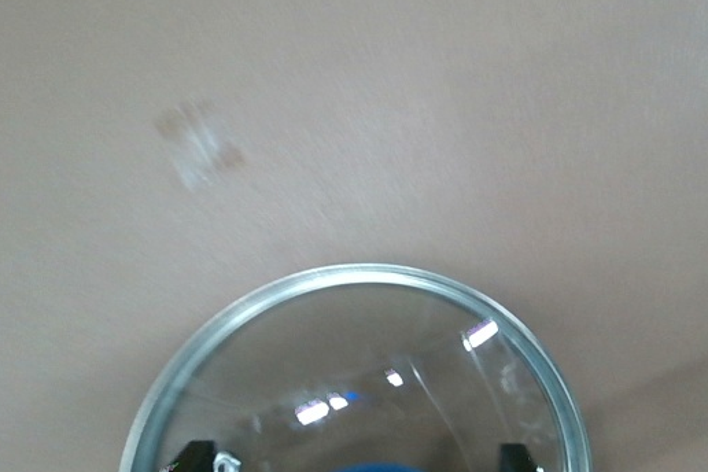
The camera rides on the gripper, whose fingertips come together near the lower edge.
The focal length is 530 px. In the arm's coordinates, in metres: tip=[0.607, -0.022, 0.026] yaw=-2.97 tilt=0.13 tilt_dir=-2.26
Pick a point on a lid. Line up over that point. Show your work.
Lid: pixel (360, 397)
Where the gripper would land: (359, 458)
Error right in the picture ≈ 0.002 m
Error up in the picture ≈ 0.010 m
Picture right, in the arm's axes = (cos(yaw), sin(yaw)) = (cos(-2.97), sin(-2.97)) = (-0.985, -0.171)
Picture up, in the arm's axes = (-sin(yaw), cos(yaw)) = (0.171, -0.985)
Move = error right × picture right + error up × picture up = 0.002 × (-0.985, -0.171) + 0.010 × (0.171, -0.985) = (0.000, -0.010) m
Goal = tip + move = (0.607, -0.022) + (0.000, -0.010) = (0.607, -0.032) m
Length of the move = √(0.000² + (-0.010)²) = 0.010 m
Lined up before the move (within 0.02 m)? 0.010 < 0.02, so yes
